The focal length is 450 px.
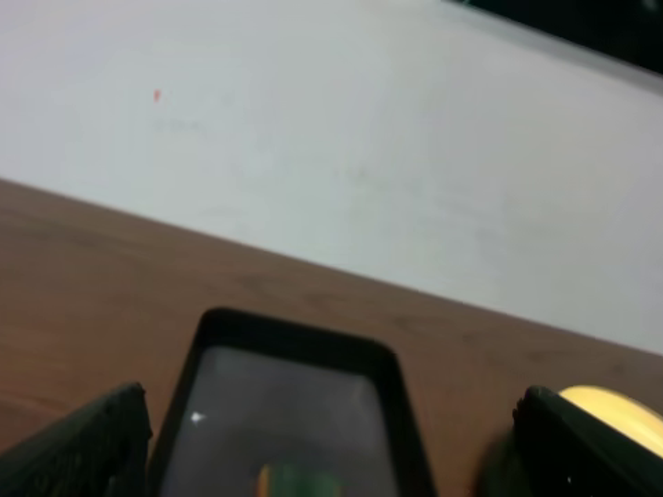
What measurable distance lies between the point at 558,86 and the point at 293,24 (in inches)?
13.31

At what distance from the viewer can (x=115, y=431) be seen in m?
0.081

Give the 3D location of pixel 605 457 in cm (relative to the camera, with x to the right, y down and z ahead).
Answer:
(4.1, 3.1, 6.5)

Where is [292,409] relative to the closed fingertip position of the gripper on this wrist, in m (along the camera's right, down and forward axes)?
(-0.034, 0.105, 0.293)

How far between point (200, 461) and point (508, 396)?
34.5cm

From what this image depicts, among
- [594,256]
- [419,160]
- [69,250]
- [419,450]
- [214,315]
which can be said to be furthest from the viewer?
[594,256]

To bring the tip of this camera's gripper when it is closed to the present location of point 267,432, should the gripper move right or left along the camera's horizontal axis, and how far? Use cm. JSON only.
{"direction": "left", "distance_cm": 5.1}

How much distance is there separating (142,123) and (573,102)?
0.549 meters

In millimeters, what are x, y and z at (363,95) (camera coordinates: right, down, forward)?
(40, -190, 558)

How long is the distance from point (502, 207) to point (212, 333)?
42.6 cm

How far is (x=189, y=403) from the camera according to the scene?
0.359 meters

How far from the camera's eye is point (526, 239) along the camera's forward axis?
0.643 meters

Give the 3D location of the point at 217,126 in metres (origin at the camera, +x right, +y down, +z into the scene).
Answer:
(-0.144, -0.155, 0.569)

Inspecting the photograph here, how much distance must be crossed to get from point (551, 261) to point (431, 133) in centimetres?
27.1

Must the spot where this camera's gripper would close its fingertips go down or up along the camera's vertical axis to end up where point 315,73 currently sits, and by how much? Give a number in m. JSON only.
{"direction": "up", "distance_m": 0.247}

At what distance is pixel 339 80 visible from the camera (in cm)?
55.0

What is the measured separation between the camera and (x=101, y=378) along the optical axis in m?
0.356

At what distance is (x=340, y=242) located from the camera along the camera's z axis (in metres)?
0.639

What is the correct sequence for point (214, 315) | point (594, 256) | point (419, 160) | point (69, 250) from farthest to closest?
point (594, 256) > point (419, 160) > point (69, 250) > point (214, 315)

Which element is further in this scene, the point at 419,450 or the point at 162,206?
the point at 162,206

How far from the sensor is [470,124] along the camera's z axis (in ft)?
1.890

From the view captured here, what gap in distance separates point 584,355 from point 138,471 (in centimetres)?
70.0

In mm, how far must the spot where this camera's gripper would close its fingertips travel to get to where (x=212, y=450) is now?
272

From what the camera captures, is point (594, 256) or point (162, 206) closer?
point (162, 206)

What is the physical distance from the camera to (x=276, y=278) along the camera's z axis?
1.907 ft

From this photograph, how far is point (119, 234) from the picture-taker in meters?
0.561

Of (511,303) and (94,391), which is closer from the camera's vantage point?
(94,391)
